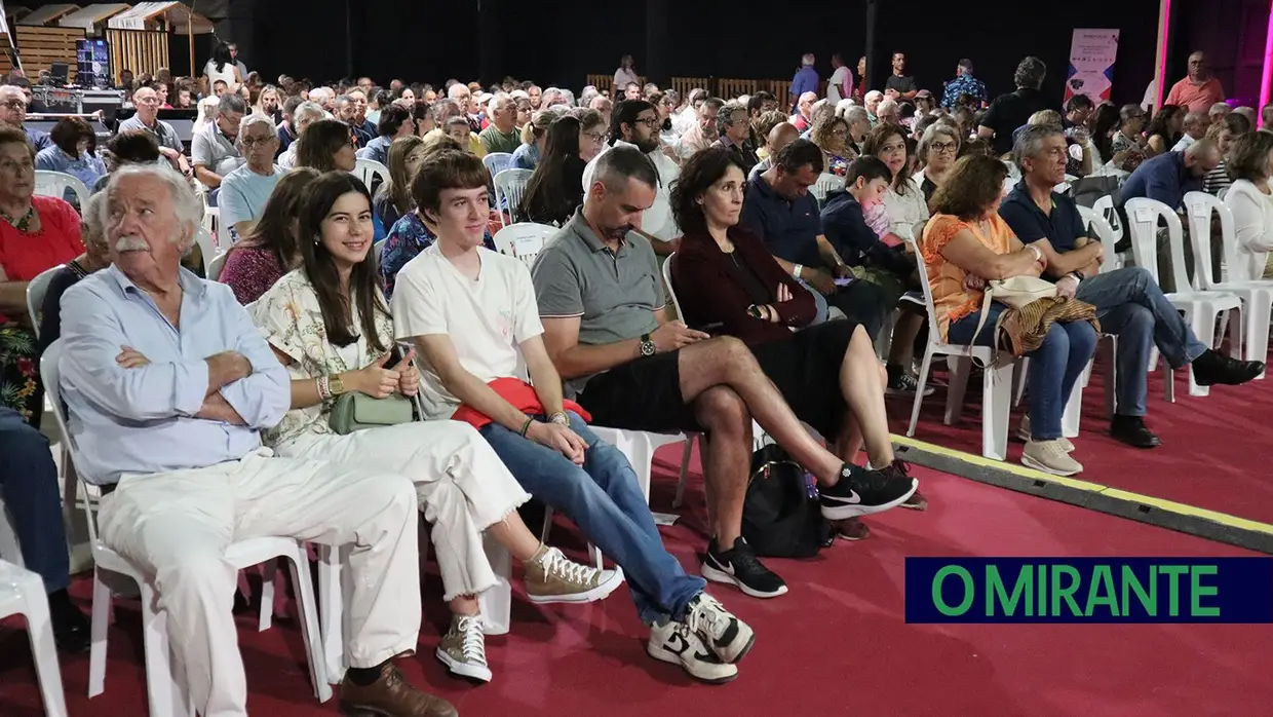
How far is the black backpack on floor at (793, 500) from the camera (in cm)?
333.2
